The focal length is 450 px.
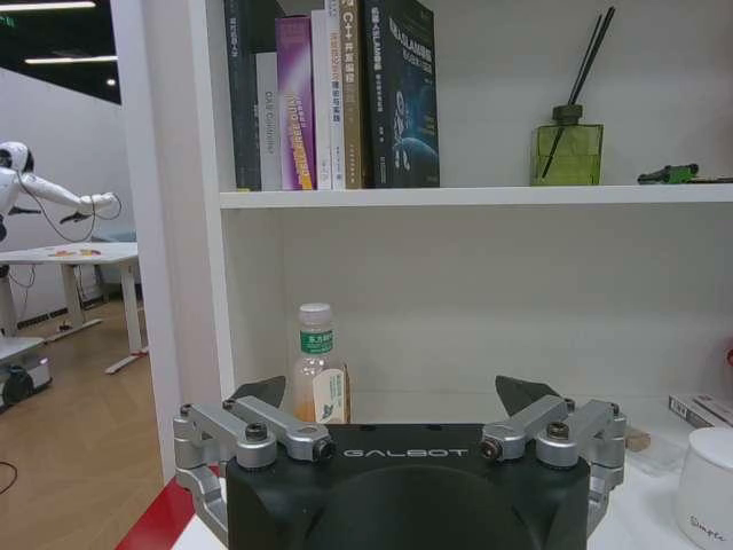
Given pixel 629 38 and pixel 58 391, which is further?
pixel 58 391

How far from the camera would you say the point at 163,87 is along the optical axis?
733 mm

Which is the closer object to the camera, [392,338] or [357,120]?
[357,120]

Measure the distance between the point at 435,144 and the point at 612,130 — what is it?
0.267 m

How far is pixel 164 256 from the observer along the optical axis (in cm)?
78.1

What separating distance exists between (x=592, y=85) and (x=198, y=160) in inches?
24.47

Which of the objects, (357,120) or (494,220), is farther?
(494,220)

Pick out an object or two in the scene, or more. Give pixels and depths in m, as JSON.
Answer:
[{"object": "bottle", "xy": [318, 371], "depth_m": 0.553}]

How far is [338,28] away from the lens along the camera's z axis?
0.502 metres

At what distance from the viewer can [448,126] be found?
691 mm

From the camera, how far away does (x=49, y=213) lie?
3.915 meters

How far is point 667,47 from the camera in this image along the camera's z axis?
0.645m

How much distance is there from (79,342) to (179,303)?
3.406 metres

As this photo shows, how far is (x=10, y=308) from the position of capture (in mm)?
3182

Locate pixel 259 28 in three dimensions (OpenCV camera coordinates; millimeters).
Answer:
(-138, -317, 557)

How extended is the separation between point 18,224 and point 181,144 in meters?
4.017

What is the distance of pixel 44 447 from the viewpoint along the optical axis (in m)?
2.039

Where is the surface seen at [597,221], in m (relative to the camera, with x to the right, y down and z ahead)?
(0.357, -0.095, 0.703)
